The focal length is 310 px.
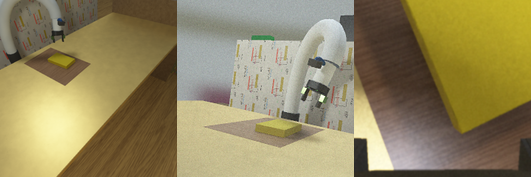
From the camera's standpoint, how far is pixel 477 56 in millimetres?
203

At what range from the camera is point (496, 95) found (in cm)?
20.8

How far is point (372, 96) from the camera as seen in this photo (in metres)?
0.215

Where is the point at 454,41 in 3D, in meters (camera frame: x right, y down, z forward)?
(0.008, -0.031, 0.199)

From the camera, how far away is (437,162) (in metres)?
0.228

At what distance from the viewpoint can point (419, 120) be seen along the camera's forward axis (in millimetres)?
223

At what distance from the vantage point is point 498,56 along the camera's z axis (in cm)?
20.6

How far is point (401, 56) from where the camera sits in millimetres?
217

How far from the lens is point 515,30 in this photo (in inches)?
8.16

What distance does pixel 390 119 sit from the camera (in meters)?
0.219

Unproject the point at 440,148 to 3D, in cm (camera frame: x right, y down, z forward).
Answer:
(-0.1, 4.3, 22.8)
